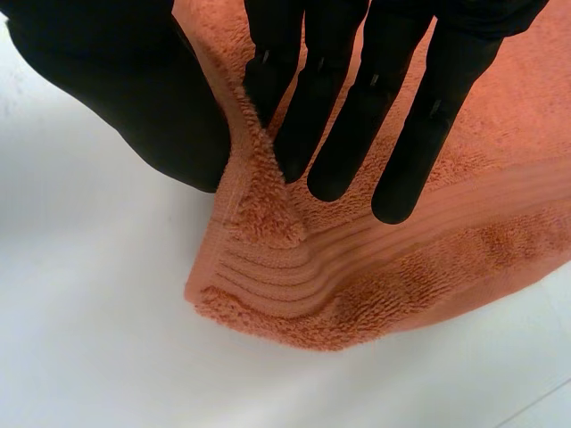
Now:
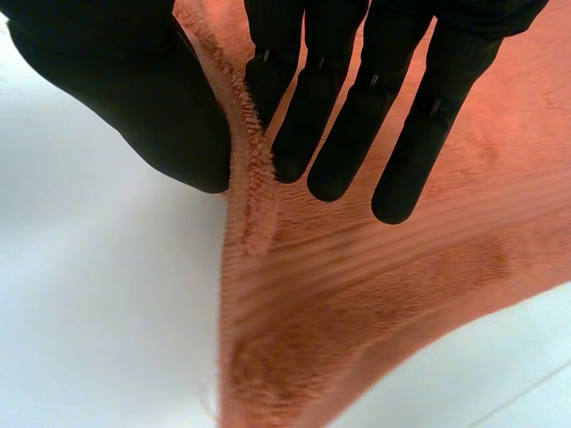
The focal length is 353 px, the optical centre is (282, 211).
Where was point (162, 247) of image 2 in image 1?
[168, 251]
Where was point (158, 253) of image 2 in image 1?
[163, 257]
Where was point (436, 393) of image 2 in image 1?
[450, 394]
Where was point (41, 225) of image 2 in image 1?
[48, 232]
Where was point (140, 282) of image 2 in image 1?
[146, 286]
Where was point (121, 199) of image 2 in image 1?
[126, 204]
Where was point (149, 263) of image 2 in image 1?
[155, 267]
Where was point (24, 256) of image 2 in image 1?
[32, 263]
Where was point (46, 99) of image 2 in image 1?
[50, 107]
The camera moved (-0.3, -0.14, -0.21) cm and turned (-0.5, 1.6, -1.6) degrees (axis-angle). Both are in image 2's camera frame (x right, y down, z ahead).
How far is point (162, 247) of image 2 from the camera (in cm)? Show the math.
In image 1: (168, 251)
Lens distortion: small
With the camera's turn undone = (168, 251) rotated by (0.5, -1.6, 1.6) degrees = (156, 245)
Parallax in x = 156 − 162 = -6 px, too small to triangulate
Depth ≈ 20.7 cm
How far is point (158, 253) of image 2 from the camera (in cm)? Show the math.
In image 1: (163, 257)
Lens distortion: small
With the camera's turn undone = (163, 257) rotated by (0.5, -1.6, 1.6) degrees = (151, 251)
Parallax in x = 151 − 158 = -7 px, too small to triangulate
Depth ≈ 20.7 cm
